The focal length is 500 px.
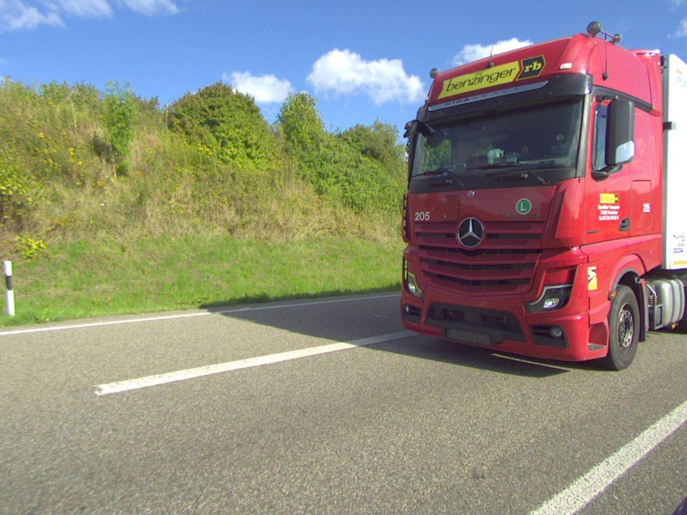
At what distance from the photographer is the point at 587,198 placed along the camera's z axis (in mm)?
5406

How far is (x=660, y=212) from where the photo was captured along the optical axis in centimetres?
684

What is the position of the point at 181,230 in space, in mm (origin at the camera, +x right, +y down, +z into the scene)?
(-5331, -868, 16122)

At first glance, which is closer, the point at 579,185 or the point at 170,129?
the point at 579,185

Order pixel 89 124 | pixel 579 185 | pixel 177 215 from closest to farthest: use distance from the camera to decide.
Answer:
pixel 579 185
pixel 177 215
pixel 89 124

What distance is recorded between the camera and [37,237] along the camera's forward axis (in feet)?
43.2

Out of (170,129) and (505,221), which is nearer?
(505,221)

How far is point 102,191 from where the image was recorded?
16159mm

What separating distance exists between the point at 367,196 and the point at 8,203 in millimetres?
15694

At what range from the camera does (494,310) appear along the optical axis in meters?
5.95

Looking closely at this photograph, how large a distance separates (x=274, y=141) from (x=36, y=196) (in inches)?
512

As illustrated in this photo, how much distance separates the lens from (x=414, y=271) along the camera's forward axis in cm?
686

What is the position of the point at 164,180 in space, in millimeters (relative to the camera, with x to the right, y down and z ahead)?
(-6828, -2821, 18566)

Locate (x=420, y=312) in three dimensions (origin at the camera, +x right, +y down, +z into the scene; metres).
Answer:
(1.07, 0.74, 7.16)

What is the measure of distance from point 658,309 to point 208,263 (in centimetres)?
1174

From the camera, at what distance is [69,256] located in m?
12.9

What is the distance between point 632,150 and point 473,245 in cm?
213

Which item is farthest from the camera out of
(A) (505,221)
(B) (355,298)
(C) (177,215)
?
(C) (177,215)

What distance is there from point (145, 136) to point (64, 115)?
304 cm

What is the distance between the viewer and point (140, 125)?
69.5 feet

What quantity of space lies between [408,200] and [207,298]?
8029 mm

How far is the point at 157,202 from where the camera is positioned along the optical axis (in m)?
16.8

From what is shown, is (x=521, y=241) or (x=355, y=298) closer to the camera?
(x=521, y=241)
